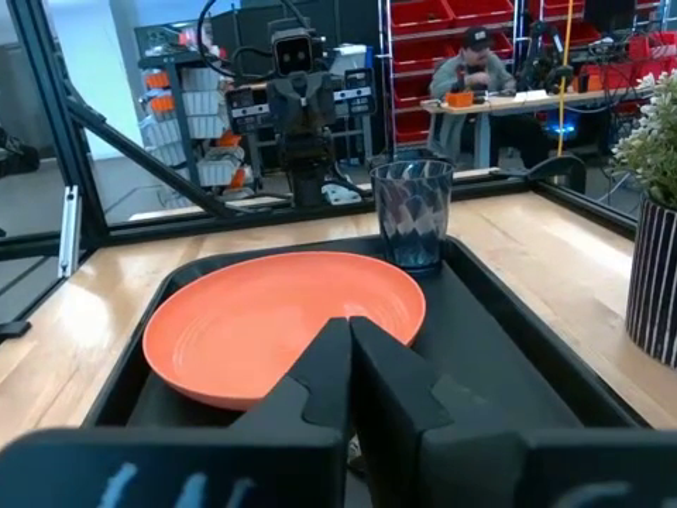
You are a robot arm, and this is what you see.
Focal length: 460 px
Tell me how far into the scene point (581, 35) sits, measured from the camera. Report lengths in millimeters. Roughly 3208 mm.
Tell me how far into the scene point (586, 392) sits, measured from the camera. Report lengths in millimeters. Roughly 307 mm.
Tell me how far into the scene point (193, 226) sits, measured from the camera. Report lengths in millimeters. Roughly 729 mm.
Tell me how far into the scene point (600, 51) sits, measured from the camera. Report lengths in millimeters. Roughly 2597 mm.
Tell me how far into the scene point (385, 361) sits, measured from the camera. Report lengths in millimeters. Roughly 80 mm.
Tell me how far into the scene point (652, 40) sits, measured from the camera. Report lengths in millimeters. Roughly 2696 mm.
